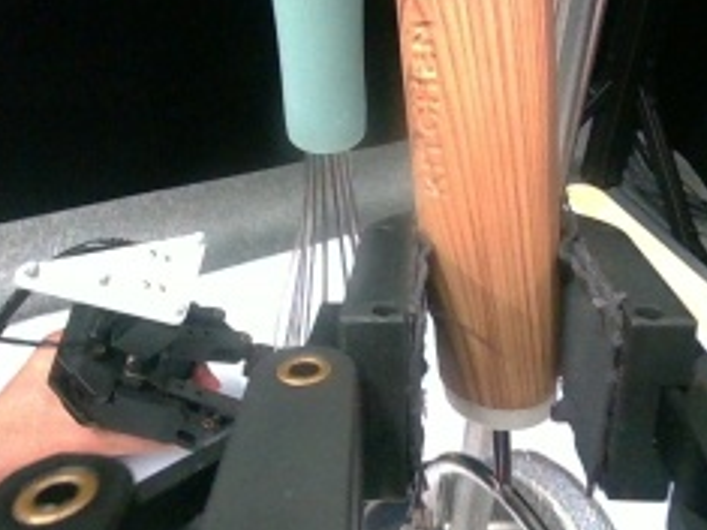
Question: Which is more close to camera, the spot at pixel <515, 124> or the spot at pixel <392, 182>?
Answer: The spot at pixel <515, 124>.

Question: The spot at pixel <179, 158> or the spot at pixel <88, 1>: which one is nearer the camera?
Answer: The spot at pixel <88, 1>.

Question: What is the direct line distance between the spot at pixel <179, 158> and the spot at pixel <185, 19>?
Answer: 32 centimetres.

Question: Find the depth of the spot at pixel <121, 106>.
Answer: 137 centimetres.

